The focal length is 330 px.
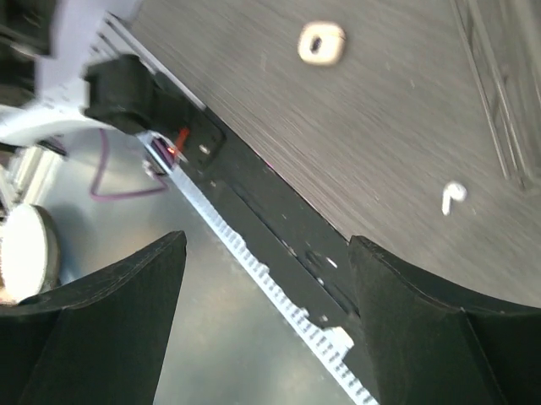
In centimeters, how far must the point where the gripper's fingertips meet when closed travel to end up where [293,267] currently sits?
26.7

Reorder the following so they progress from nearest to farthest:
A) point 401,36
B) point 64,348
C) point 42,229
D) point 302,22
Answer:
point 64,348, point 401,36, point 302,22, point 42,229

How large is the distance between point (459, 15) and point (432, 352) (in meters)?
0.362

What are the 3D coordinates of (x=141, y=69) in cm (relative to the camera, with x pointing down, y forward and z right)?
(-16.6, 41.0, -16.3)

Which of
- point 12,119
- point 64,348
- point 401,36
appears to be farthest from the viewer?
point 12,119

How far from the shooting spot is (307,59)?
389 mm

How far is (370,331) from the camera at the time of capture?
0.117m

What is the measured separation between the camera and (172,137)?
500 millimetres

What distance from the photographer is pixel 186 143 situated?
0.504 meters

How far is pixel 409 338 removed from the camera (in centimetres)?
8.4

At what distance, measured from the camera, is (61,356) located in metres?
0.063

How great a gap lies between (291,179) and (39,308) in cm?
36.3

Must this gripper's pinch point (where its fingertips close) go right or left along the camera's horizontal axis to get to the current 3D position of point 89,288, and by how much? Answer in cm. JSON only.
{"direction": "left", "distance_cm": 4.3}

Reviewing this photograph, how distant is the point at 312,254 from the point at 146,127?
26.9 centimetres

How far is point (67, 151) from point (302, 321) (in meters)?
0.623

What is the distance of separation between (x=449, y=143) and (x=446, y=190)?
4.7cm

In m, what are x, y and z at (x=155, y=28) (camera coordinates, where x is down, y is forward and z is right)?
(-0.302, 0.569, -0.202)

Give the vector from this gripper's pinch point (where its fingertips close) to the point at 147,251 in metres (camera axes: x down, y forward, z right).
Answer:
(-0.001, -0.034, -0.041)

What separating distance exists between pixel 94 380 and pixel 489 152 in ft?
1.134

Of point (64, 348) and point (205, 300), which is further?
point (205, 300)

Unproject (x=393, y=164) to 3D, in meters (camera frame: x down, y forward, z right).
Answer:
(-0.039, 0.351, 0.129)

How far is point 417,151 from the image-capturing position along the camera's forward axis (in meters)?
0.338

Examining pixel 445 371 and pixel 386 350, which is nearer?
pixel 445 371

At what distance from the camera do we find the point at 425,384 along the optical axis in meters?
0.077

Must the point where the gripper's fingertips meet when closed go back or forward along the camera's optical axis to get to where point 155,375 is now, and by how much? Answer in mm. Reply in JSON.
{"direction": "back", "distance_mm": 36}

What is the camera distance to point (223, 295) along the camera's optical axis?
18.40 inches

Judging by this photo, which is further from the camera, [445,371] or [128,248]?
[128,248]
